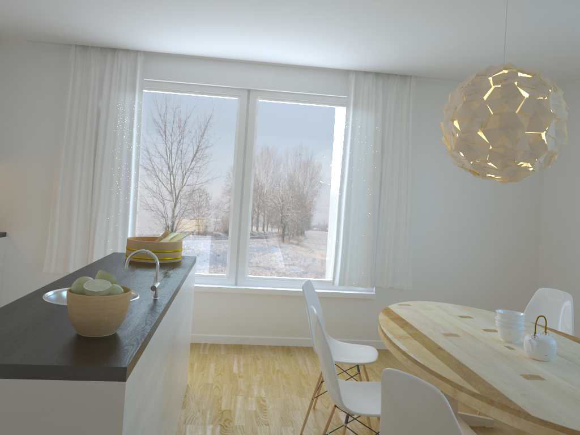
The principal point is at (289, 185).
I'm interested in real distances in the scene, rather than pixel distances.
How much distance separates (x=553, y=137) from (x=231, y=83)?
3.10 m

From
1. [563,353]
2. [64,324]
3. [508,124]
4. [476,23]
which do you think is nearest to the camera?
[64,324]

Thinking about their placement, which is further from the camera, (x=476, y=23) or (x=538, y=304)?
(x=538, y=304)

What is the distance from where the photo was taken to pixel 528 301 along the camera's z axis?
5120 millimetres

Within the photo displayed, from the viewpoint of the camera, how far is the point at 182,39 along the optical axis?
4.23 metres

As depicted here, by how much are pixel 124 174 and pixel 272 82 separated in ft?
5.39

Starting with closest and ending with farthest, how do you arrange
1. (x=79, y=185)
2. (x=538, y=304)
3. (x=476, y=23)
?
(x=476, y=23), (x=538, y=304), (x=79, y=185)

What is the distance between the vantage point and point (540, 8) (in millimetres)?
3104

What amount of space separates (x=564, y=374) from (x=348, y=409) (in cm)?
99

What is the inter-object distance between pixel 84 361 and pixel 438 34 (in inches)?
128

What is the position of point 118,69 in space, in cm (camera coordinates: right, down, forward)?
(-159, -108, 465)

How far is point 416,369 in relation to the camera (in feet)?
7.63

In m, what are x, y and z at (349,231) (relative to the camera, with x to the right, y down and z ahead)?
(0.58, 0.44, 4.88)

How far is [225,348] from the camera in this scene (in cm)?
466

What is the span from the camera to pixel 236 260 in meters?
4.92

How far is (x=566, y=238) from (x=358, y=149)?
2124 mm

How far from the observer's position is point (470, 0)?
9.98 ft

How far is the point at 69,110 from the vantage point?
461 centimetres

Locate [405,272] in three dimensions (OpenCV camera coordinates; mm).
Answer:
(1131, 843, 4895)

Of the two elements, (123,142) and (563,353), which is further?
(123,142)

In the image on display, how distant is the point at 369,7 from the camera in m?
3.26

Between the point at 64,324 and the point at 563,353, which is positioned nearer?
the point at 64,324

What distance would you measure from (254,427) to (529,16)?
10.3ft
